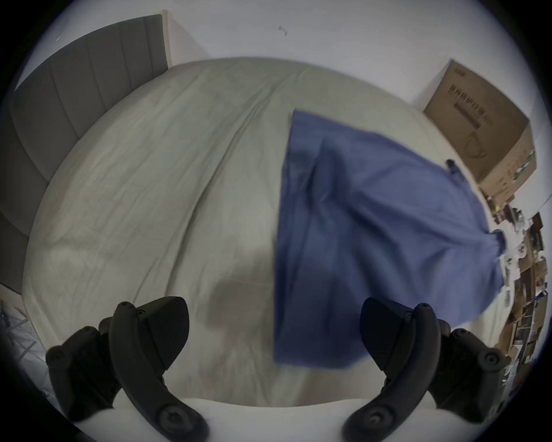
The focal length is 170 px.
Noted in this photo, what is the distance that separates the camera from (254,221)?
13.8 centimetres

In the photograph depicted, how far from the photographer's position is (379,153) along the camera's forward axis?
0.711 ft

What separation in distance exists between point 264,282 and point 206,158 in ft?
0.471

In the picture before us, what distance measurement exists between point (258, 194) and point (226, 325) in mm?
113

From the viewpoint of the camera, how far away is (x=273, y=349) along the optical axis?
0.093 meters

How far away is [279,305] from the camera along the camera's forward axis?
11.0 centimetres

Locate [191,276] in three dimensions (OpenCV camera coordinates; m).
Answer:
(-0.064, 0.042, 0.111)

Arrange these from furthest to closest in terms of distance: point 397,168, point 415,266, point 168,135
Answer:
point 397,168 → point 168,135 → point 415,266

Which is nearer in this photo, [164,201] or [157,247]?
[157,247]

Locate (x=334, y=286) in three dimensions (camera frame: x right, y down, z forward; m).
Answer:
(0.046, 0.051, 0.119)

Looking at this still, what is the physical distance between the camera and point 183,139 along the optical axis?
0.181 metres

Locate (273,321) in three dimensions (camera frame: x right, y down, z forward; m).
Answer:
(-0.001, 0.071, 0.103)

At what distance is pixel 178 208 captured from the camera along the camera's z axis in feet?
0.445

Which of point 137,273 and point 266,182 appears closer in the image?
point 137,273

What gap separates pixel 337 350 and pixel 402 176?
0.243 metres

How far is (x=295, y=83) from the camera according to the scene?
0.325 metres

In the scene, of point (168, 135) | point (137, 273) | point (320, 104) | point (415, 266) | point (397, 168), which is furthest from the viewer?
point (320, 104)

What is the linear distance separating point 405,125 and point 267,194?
485 millimetres

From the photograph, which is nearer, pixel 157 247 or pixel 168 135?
pixel 157 247

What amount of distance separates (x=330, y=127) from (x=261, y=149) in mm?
131

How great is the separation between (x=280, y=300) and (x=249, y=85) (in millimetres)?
409

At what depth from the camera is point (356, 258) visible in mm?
133

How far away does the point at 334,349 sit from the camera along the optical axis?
0.095 meters
